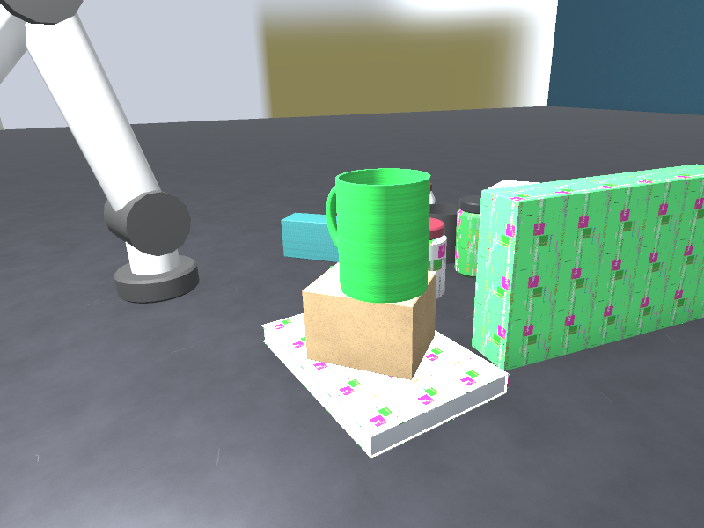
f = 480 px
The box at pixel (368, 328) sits 44.3 cm from the camera.
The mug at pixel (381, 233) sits 40.2 cm from the camera.
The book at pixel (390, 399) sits 41.9 cm from the camera.
